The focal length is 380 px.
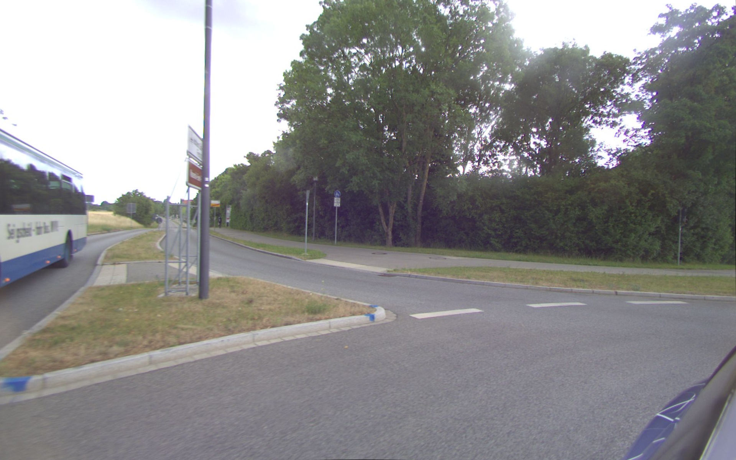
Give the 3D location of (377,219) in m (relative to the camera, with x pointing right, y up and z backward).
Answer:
(0.94, 0.35, -24.34)

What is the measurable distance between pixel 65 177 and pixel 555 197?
65.1 feet

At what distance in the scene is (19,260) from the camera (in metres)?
6.98

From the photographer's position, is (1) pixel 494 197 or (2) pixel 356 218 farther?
(2) pixel 356 218

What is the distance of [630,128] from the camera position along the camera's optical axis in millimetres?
28694

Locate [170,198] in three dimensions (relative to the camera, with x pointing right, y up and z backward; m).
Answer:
(-3.46, 0.46, -6.81)

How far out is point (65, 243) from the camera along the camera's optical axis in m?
10.5

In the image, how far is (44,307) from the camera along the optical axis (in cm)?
601

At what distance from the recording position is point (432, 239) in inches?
941

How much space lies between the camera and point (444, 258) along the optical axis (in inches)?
649

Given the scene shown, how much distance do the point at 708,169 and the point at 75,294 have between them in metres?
23.9

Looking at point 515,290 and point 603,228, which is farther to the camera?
point 603,228

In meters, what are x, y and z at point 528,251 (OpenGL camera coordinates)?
(8.48, -1.30, -19.57)

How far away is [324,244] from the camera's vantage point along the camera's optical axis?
21.9m

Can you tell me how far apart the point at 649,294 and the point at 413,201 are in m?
17.6

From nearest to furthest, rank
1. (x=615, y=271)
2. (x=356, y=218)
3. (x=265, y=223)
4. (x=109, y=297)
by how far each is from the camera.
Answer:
(x=109, y=297)
(x=615, y=271)
(x=356, y=218)
(x=265, y=223)

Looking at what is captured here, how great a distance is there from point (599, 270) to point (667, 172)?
846 cm

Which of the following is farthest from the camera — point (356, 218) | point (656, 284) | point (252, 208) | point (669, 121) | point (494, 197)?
point (252, 208)

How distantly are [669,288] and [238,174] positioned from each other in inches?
1671

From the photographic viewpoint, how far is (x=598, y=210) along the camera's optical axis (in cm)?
1769

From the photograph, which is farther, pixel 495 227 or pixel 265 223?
pixel 265 223

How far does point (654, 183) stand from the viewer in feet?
56.6

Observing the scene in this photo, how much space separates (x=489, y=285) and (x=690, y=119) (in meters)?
14.0
